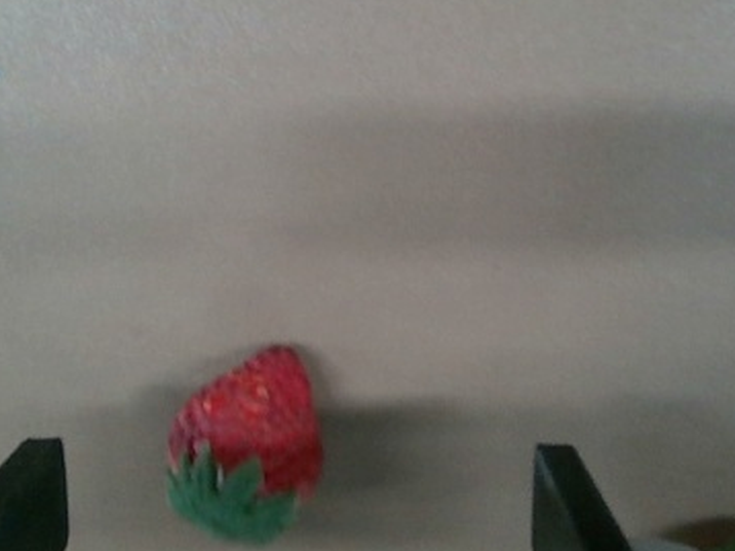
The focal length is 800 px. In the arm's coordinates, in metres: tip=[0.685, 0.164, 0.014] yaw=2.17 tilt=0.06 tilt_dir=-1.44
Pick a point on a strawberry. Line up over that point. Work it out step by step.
Strawberry: at (245, 445)
Going straight down, the gripper lands at: (308, 461)
Error right in the image ≈ -0.011 m
Error up in the image ≈ 0.007 m
Image right, in the arm's axes = (cos(yaw), sin(yaw)) = (cos(2.17), sin(2.17)) = (-0.564, 0.826)
Image up, in the arm's axes = (-sin(yaw), cos(yaw)) = (-0.826, -0.564)
Move = error right * image right + error up * image up = -0.011 * (-0.564, 0.826) + 0.007 * (-0.826, -0.564) = (0.000, -0.013) m
New position = tip + move = (0.685, 0.164) + (0.000, -0.013) = (0.685, 0.151) m
Length of the move = sqrt(0.000^2 + (-0.013)^2) = 0.013 m
Lined up before moving (within 0.02 m)? 0.013 < 0.02, so yes
